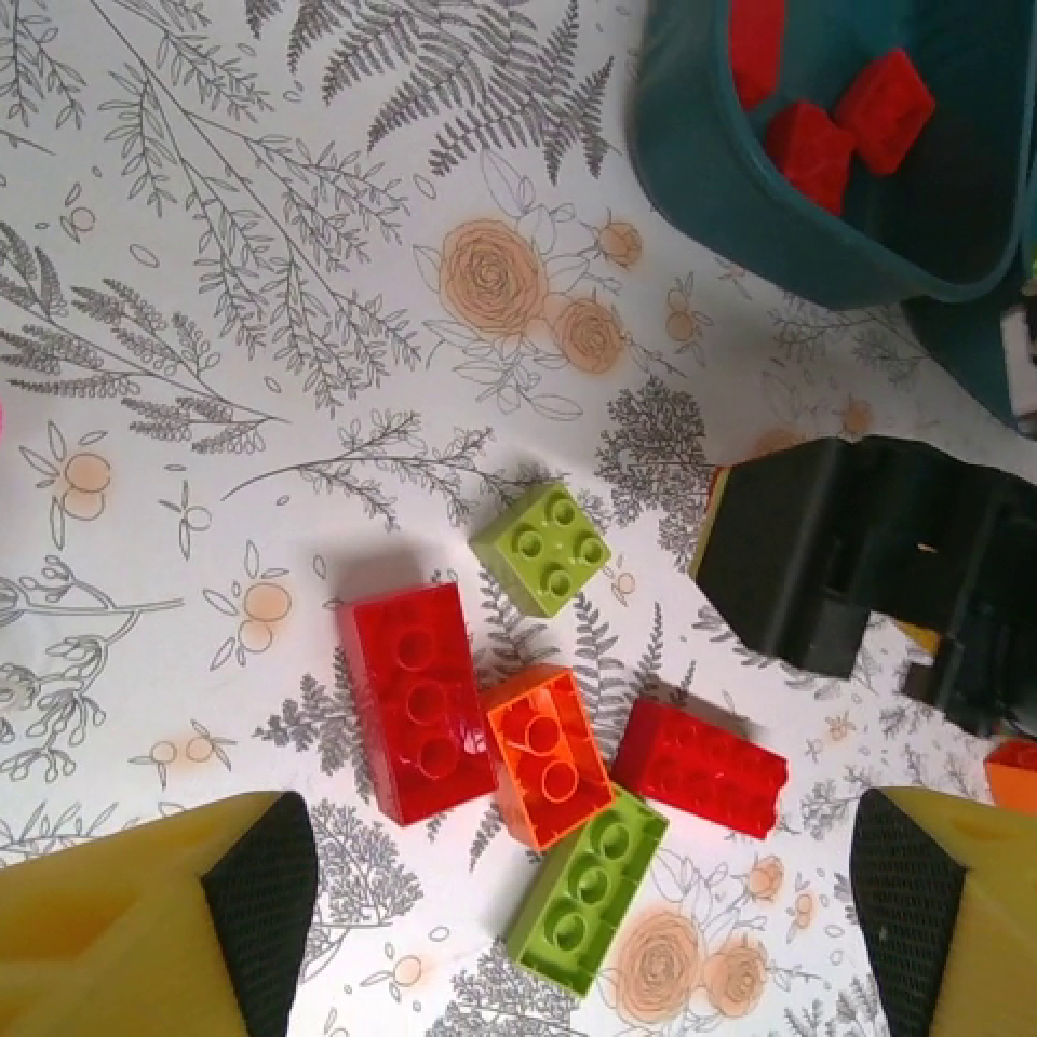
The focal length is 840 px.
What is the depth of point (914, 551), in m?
0.210
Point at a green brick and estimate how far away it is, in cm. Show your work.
Position in the image: (575, 906)
Edges: (541, 975), (631, 795)
Apparent size = sqrt((631 - 541)^2 + (975 - 795)^2) = 201 px
Real size: about 6.4 cm
Distance from the camera = focal length * real size / apparent size = 840 * 6.4 / 201 = 26.7 cm
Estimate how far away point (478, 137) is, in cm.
28.4
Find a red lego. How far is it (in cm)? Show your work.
Position in the image: (409, 636)
Edges: (396, 592), (438, 811)
Apparent size = sqrt((438 - 396)^2 + (811 - 592)^2) = 223 px
Real size: about 6.4 cm
Distance from the camera = focal length * real size / apparent size = 840 * 6.4 / 223 = 24.1 cm
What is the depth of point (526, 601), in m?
0.273
